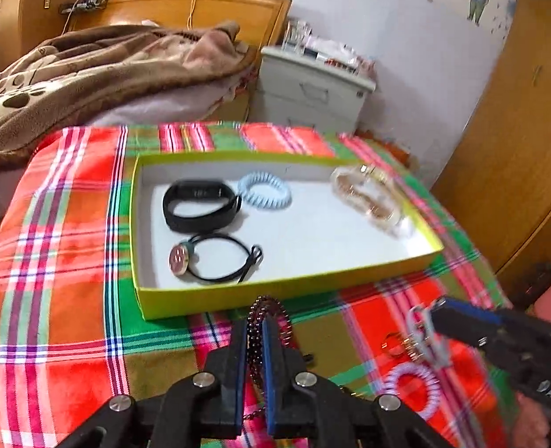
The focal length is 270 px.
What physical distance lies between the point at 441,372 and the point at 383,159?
0.367 meters

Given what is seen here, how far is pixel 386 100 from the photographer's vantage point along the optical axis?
1.183 meters

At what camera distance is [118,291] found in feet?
0.497

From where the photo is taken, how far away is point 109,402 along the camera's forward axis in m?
0.054

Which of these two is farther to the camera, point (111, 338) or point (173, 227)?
point (173, 227)

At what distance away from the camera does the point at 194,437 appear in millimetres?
51

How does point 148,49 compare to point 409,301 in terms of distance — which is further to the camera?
point 148,49

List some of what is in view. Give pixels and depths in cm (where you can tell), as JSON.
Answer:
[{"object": "black band", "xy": [198, 205]}, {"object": "yellow-green tray", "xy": [292, 284], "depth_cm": 16.8}, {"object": "brown blanket", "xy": [14, 106]}, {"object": "dark bead bracelet", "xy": [268, 305]}, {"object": "pale blue coil tie", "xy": [263, 187]}, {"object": "round charm", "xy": [212, 256], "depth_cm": 19.4}]

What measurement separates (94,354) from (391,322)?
215 millimetres

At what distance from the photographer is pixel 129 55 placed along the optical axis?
2.485 ft

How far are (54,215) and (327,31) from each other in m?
1.364

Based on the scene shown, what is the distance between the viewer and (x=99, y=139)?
268 mm

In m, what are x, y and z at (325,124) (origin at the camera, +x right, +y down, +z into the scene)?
(0.178, -0.353, 0.909)

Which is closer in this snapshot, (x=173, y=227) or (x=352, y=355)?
(x=352, y=355)

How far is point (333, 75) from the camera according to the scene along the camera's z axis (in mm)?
797

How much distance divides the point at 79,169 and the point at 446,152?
155.2 centimetres

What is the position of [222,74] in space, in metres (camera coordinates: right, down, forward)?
(-0.128, -0.395, 0.627)

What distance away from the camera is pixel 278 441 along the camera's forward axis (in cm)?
11.5
